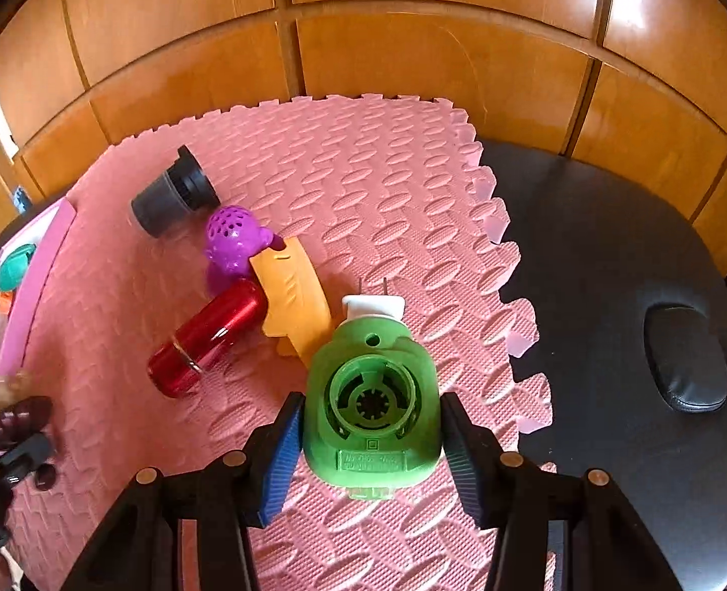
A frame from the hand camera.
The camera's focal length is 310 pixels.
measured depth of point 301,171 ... 23.6 cm
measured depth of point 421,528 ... 10.0 cm
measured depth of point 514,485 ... 6.1 cm
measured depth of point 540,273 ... 17.6 cm
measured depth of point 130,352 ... 15.0 cm
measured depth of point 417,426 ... 9.6 cm
